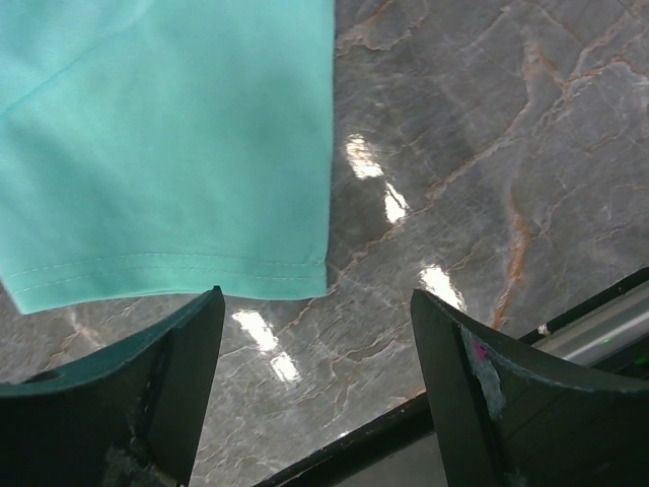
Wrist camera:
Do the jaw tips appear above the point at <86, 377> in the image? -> Yes
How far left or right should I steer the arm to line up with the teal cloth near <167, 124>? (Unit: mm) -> Left: 61mm
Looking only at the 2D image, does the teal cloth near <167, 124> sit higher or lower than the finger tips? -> Higher
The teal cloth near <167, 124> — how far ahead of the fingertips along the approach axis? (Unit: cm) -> 6.2cm
